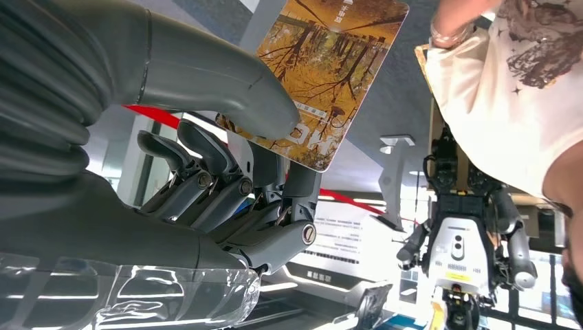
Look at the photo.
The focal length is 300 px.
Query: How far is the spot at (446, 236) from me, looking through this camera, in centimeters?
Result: roughly 150.0 cm
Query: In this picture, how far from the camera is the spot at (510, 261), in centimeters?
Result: roughly 140.3 cm
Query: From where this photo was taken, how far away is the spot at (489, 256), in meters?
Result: roughly 1.393 m
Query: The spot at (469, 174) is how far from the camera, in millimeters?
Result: roughly 1603 mm
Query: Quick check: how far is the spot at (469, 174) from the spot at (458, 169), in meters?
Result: roughly 0.059 m
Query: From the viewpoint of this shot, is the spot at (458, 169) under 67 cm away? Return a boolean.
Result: false
